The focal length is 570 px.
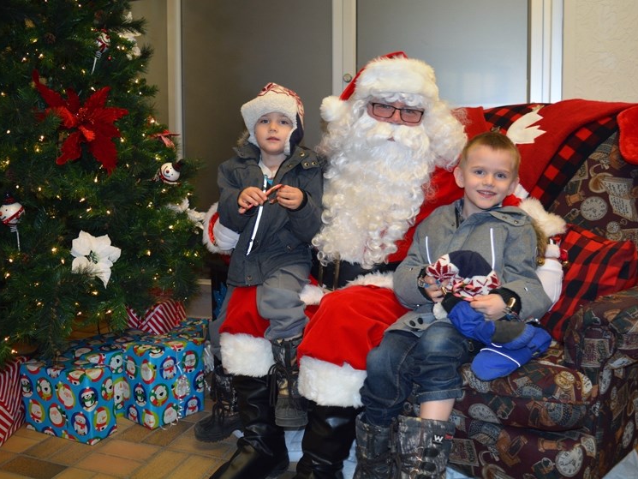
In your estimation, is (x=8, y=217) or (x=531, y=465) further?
(x=8, y=217)

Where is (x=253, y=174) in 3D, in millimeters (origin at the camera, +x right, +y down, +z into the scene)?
(-246, -247, 2177)

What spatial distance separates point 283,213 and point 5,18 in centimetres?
133

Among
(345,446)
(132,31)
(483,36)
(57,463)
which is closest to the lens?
(345,446)

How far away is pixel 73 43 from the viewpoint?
2366 millimetres

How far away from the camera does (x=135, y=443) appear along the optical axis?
7.55 feet

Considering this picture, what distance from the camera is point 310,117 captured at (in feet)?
12.4

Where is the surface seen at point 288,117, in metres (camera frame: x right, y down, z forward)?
(-0.12, -0.47, 2.22)

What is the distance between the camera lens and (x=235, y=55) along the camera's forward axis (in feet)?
13.0

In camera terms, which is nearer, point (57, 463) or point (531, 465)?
point (531, 465)

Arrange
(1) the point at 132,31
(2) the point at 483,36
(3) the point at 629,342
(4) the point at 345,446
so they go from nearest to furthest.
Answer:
(3) the point at 629,342 → (4) the point at 345,446 → (1) the point at 132,31 → (2) the point at 483,36

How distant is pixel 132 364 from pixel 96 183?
30.0 inches

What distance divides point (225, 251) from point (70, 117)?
32.2 inches

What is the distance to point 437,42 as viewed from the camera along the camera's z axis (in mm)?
3413

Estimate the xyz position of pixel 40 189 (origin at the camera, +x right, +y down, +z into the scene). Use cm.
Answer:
(-107, -19, 222)

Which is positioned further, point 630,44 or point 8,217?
point 630,44

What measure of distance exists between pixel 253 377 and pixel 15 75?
4.95 ft

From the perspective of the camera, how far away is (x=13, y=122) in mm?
2208

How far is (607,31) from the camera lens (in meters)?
3.02

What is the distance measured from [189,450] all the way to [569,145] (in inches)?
73.9

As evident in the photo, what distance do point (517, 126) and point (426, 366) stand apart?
3.98 ft

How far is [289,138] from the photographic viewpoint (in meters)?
2.22

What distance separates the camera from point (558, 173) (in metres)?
2.18
